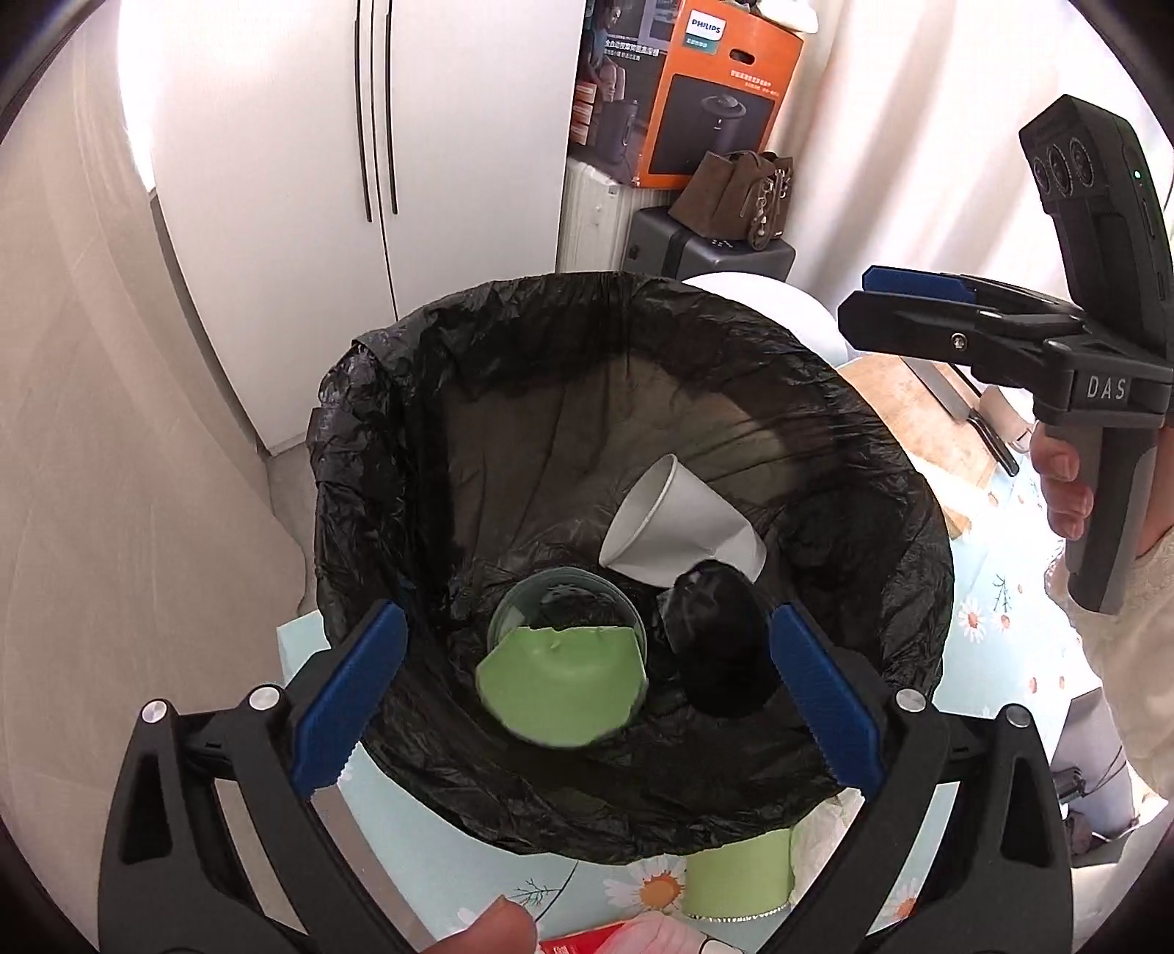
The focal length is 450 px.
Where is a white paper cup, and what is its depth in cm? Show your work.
Location: (682, 520)
Endpoints: (649, 584), (724, 499)
Size in pixels = sqrt((724 - 649)^2 + (584 - 499)^2) = 113 px
Real size ≈ 7.0 cm
Distance = focal length * real size / size in pixels = 450 * 7.0 / 113 = 27.9 cm
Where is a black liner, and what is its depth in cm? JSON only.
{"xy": [587, 293], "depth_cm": 21.1}
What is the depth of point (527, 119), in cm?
83.3
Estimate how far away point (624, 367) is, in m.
0.252
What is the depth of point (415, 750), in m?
0.088
